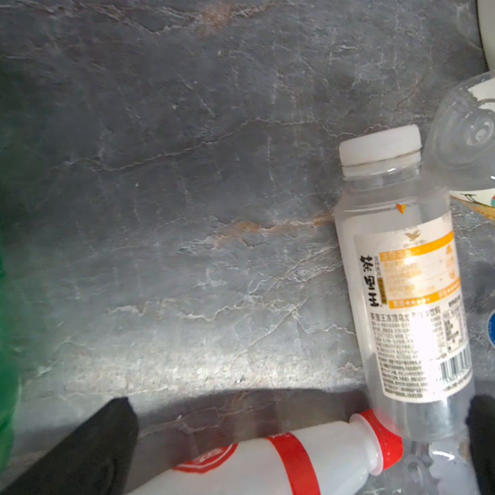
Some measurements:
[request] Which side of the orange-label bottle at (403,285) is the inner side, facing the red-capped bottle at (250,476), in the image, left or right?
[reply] Left.
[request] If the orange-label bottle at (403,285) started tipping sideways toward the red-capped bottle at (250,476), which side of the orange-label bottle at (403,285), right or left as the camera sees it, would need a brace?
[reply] Left.
